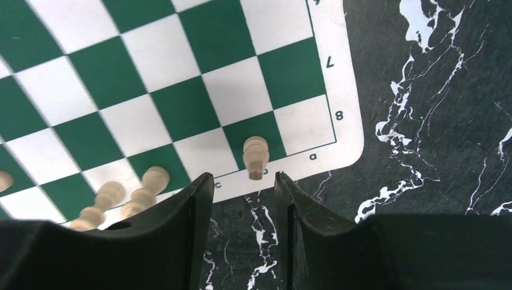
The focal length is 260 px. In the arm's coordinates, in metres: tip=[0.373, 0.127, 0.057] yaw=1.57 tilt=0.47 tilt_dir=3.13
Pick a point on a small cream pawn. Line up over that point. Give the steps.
Small cream pawn: at (155, 177)
Going straight down, the gripper lands at: (243, 160)
Offset right in the picture ≈ -0.063 m
Offset up in the picture ≈ -0.017 m
Picture right, in the arm's axes = (cos(yaw), sin(yaw)) = (cos(1.57), sin(1.57)) = (0.001, 1.000)
Picture up, in the arm's axes = (-sin(yaw), cos(yaw)) = (-1.000, 0.001)
Move = offset right × picture right + offset up × picture up = -0.063 × (0.001, 1.000) + (-0.017) × (-1.000, 0.001) = (0.017, -0.063) m
Goal = tip + move = (0.373, 0.127) + (0.017, -0.063) = (0.390, 0.064) m
Distance to move = √(0.017² + (-0.063)²) = 0.065 m
Lined up before moving (within 0.02 m)? 0.065 ≥ 0.02, so no
